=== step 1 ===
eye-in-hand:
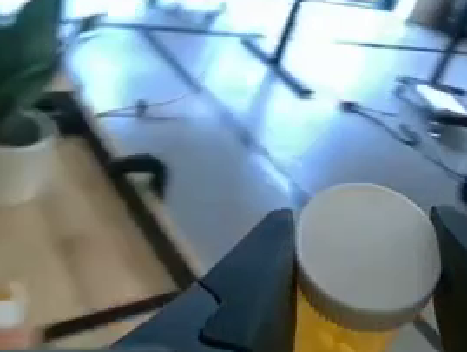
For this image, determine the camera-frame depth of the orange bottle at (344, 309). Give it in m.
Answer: 0.09
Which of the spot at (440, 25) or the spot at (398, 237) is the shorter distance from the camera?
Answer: spot at (398, 237)
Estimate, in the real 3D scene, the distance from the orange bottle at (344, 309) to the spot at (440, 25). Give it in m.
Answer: 5.59
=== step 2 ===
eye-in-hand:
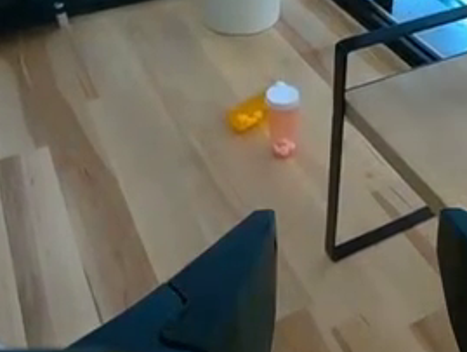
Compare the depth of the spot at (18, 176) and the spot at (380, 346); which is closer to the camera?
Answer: spot at (380, 346)
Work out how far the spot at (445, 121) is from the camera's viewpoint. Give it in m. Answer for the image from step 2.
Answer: 0.29
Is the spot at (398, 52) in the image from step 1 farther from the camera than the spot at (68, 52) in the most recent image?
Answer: Yep
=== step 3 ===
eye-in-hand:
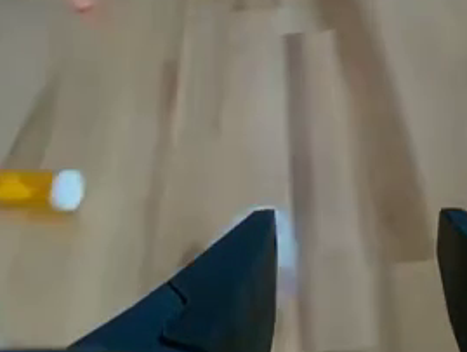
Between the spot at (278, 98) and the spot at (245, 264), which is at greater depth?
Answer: spot at (278, 98)
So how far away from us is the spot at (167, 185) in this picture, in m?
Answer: 0.41
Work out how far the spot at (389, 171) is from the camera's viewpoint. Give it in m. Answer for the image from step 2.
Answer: 0.47
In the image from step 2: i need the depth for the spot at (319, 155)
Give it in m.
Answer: 0.49
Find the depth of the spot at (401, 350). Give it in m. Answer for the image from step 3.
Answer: 0.31
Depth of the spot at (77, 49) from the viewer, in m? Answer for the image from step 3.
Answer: 0.52
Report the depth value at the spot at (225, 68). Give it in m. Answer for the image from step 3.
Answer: 0.47
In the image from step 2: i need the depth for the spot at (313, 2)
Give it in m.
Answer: 0.69
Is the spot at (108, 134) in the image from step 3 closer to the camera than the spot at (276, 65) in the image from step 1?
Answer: Yep
